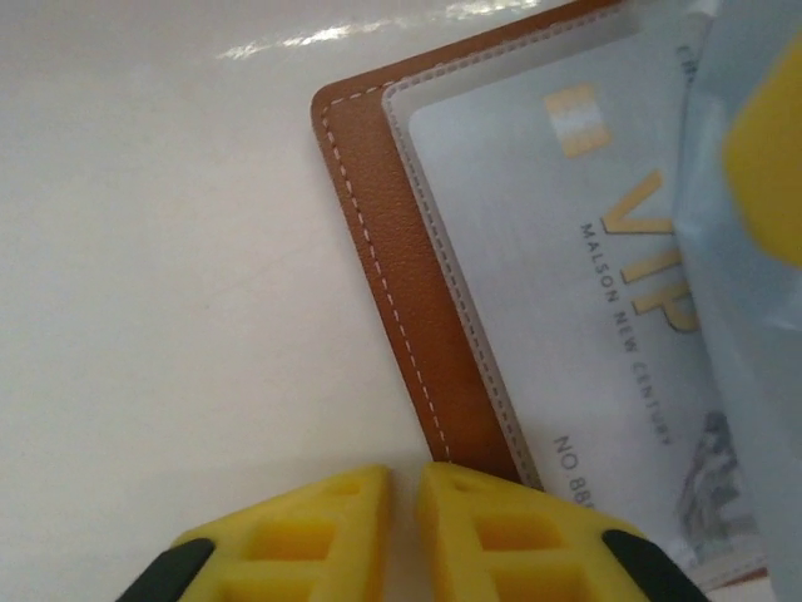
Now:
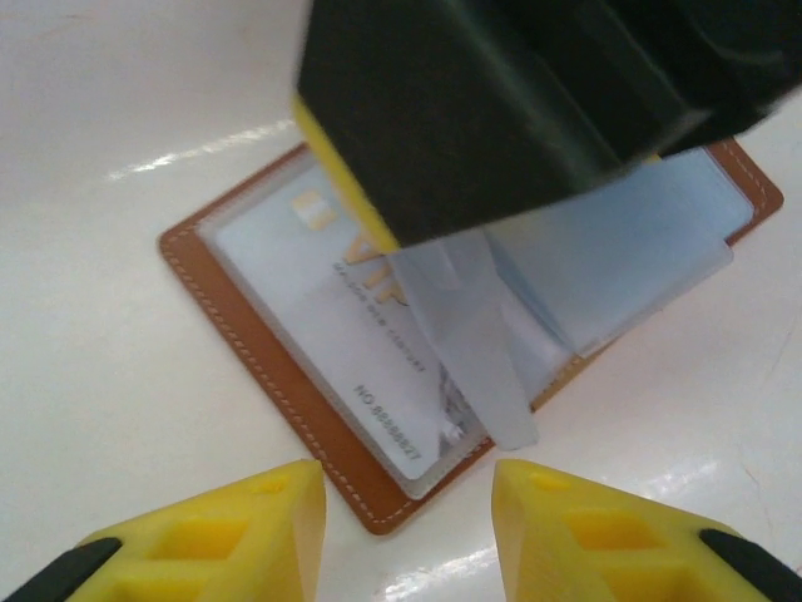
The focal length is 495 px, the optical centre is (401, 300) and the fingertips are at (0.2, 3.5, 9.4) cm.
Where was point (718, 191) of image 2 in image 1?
out of view
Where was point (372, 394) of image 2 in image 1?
[577, 456]
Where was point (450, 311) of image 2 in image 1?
[777, 366]
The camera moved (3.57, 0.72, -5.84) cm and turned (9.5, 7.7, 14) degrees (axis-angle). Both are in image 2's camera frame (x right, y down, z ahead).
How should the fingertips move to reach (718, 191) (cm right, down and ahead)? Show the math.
In image 1: out of view, so can't triangulate
Estimated depth: about 14.7 cm
Right of the camera = (x - centre x) * depth / focal length = (718 - 401) * 14.7 / 495 = 9.4 cm
Down from the camera = (y - centre y) * depth / focal length = (191 - 300) * 14.7 / 495 = -3.2 cm
From the fingertips = (right, down, depth) - fingertips = (9.4, -3.2, 14.7) - (0.2, 3.5, 9.4) = (9.2, -6.7, 5.3) cm
Would closing now pinch that exact spot? no
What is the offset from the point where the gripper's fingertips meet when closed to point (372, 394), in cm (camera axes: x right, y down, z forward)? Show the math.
In image 1: (577, 456)
Lens distortion: small
Without the rotation = (577, 456) rotated by (-9.5, -7.7, -14) degrees = (556, 501)
Disparity in x = 556 - 372 = 184 px
Pixels from centre = 556 - 401 = 155 px
Depth = (focal length * move right - pixels from centre * move ahead) / disparity = (495 * 3.57 - 155 * (-5.84)) / 184 = (1767.15 - (-905.2)) / 184 = 2672.35 / 184 = 14.5 cm
Right of the camera = (x - centre x) * depth / focal length = (372 - 401) * 14.5 / 495 = -0.8 cm
Down from the camera = (y - centre y) * depth / focal length = (394 - 300) * 14.5 / 495 = 2.8 cm
From the fingertips = (right, down, depth) - fingertips = (-0.8, 2.8, 14.5) - (0.2, 3.5, 9.4) = (-1.0, -0.7, 5.1) cm
Would closing now pinch that exact spot? no
